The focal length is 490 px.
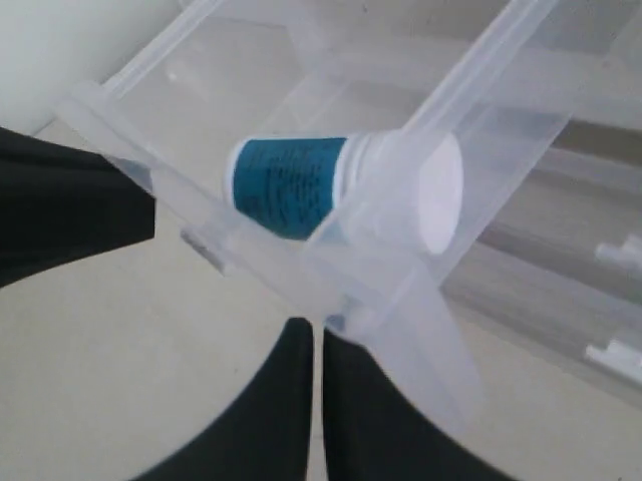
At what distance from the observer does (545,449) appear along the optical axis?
251 millimetres

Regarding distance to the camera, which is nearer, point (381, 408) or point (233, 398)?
point (381, 408)

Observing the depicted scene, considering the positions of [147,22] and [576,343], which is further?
[147,22]

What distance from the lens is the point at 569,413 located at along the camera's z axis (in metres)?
0.258

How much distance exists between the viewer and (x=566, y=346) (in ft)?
0.856

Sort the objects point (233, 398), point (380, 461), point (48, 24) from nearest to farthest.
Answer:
point (380, 461) < point (233, 398) < point (48, 24)

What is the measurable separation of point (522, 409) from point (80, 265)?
1.334ft

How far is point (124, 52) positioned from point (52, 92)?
0.123 metres

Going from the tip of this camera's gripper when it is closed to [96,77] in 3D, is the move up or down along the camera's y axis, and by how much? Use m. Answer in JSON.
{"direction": "up", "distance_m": 0.252}

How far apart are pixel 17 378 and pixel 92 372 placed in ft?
0.253

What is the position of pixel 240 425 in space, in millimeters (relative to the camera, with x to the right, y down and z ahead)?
(-11, 30, 72)

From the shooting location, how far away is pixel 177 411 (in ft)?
1.100

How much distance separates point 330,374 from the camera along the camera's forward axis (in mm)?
92

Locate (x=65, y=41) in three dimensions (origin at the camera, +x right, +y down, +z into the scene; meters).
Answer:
(-0.365, -0.257, 0.719)

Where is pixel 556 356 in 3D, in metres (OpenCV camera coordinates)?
(0.130, 0.075, 0.273)

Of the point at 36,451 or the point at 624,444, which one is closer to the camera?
the point at 624,444

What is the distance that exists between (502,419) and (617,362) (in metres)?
0.069

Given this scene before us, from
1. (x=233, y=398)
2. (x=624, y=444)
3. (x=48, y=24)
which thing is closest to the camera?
(x=624, y=444)

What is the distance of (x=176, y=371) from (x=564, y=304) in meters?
0.259

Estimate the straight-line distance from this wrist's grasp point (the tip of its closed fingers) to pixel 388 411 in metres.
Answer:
0.044

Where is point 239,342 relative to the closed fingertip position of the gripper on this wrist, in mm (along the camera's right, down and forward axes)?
(-57, 56, 235)

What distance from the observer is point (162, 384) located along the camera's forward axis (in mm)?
354

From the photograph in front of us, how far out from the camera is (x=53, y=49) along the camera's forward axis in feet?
2.341

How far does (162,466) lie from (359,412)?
30 mm

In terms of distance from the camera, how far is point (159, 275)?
0.433m

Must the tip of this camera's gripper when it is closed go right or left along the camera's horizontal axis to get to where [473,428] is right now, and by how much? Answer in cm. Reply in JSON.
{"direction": "right", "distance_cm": 8.4}

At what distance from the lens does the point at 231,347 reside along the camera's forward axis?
0.355m
